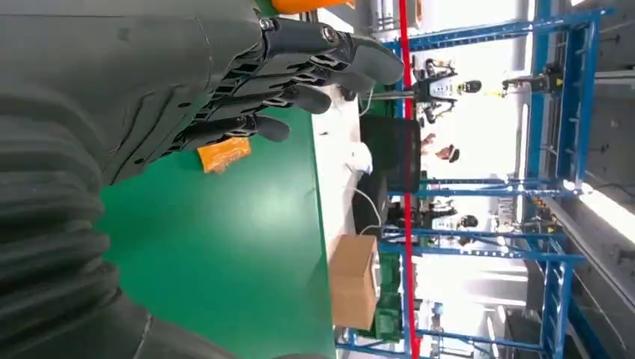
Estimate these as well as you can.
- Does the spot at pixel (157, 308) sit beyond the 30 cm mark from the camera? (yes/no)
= yes
